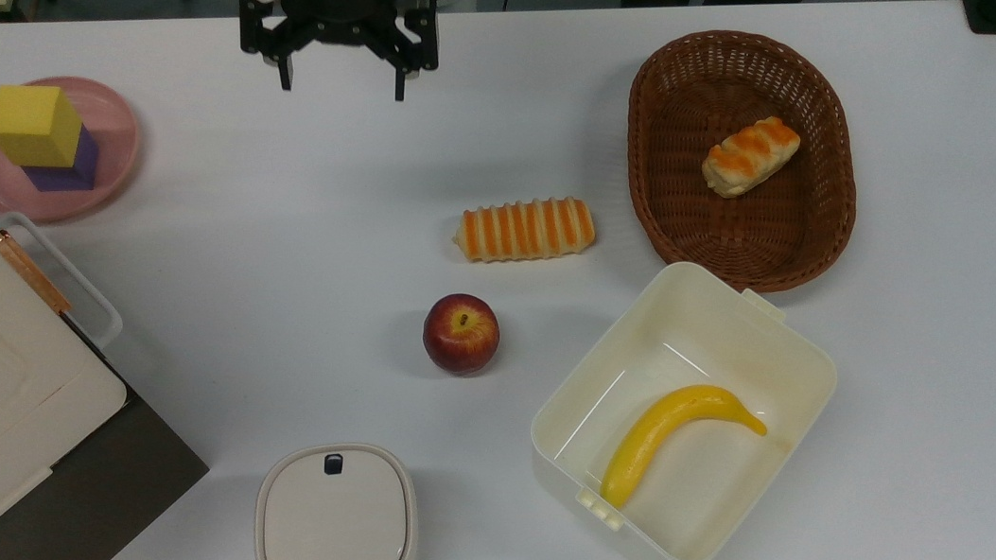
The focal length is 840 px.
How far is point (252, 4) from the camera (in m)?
0.602
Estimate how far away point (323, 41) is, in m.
0.639
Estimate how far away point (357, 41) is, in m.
0.627
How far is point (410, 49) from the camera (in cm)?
66.5
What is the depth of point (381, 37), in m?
0.652
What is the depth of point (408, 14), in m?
0.623
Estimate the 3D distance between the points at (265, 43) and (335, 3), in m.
0.104
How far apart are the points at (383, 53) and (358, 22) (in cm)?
3.3
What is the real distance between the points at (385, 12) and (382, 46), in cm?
2.9
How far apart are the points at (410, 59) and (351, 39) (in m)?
0.050
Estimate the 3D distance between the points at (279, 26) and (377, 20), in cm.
8.7
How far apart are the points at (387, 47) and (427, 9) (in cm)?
4.5
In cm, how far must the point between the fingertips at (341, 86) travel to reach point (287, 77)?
4.5
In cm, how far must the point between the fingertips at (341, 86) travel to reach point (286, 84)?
4.6
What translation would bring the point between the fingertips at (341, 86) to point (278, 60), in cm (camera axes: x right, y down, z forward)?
-4.2, -0.8, -4.5
